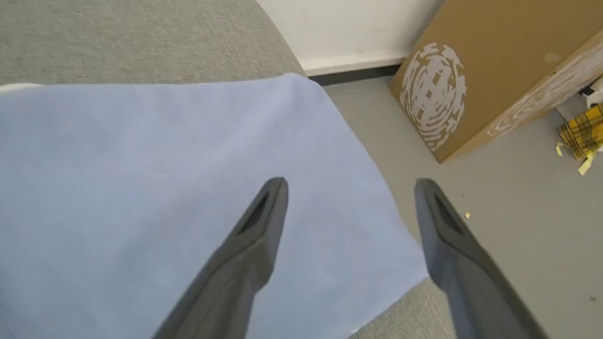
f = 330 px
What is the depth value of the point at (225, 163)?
0.227 metres
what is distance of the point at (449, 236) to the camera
0.082 metres
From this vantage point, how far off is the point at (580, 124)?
0.922 metres
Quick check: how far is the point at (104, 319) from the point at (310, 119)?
0.173 metres
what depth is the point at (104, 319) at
0.170 metres
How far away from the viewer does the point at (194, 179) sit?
0.216 metres
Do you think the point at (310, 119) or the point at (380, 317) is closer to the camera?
The point at (380, 317)
